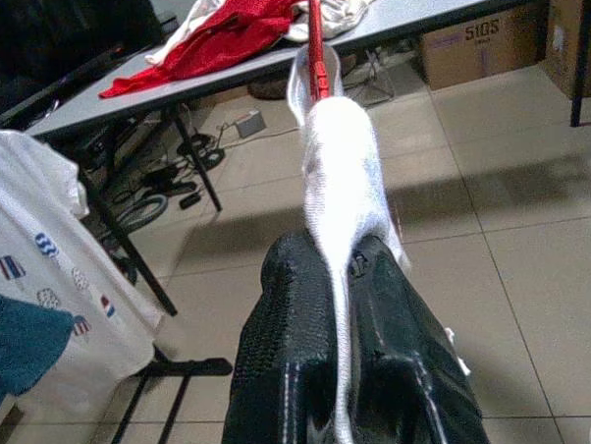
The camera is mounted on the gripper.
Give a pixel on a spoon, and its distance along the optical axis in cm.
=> I can't spot any spoon.
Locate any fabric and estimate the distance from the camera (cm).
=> (338, 162), 8.9 cm
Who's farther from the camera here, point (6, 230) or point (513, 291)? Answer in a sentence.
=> Of point (6, 230) and point (513, 291), the one with the larger depth is point (513, 291).
